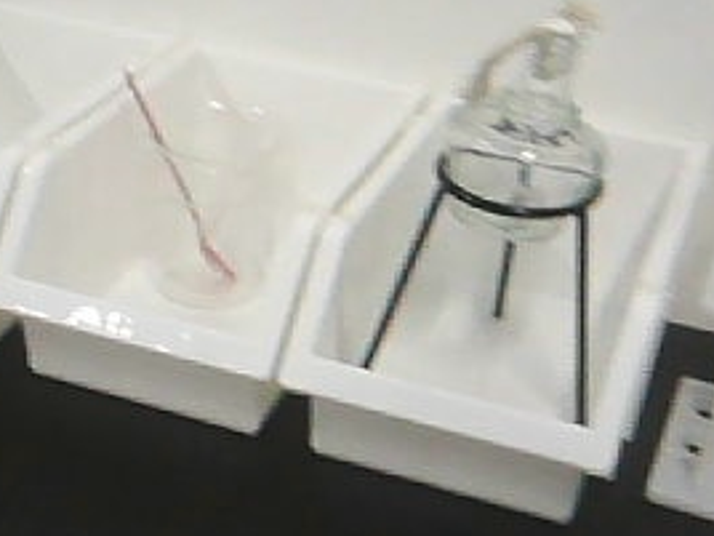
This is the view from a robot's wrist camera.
I'm trying to tell which is farther from the camera, the surface at column 616, row 126 or the surface at column 67, row 468. -> the surface at column 616, row 126
does the surface at column 1, row 265 sit further than 46 centimeters away from the lens
Return a boolean. -> true
i need the depth for the surface at column 579, row 22 -> 60.4 centimeters
camera to the surface at column 560, row 54 distance pls -> 60.7 centimeters
How far away from the viewer does the surface at column 102, row 377 sit? -> 65.7 centimeters
Can you tell how far the surface at column 475, row 476 is from the camera? -> 60.8 centimeters
Distance of the surface at column 475, row 476 relative to the surface at column 616, row 126? -> 23.2 centimeters
